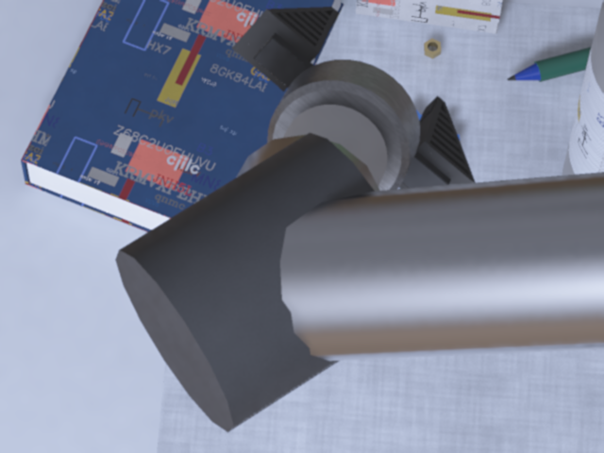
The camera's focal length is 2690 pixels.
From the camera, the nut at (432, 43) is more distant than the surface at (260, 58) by 0.3 metres.
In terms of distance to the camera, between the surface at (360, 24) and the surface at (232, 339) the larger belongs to the surface at (360, 24).
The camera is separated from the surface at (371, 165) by 1.2 metres.
